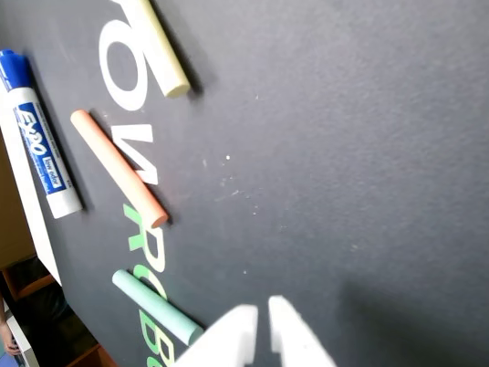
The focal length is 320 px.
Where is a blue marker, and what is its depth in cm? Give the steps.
Position in the image: (11, 65)
Opposite edges: (5, 50), (68, 214)
Size in pixels = sqrt((68 - 5)**2 + (214 - 50)**2) = 176 px
Physical size ~ 12.1 cm
Distance = focal length * physical size / size in pixels = 320 * 12.1 / 176 = 22.0 cm
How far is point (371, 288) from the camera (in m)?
0.090
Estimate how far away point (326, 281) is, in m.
0.100
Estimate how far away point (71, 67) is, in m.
0.178
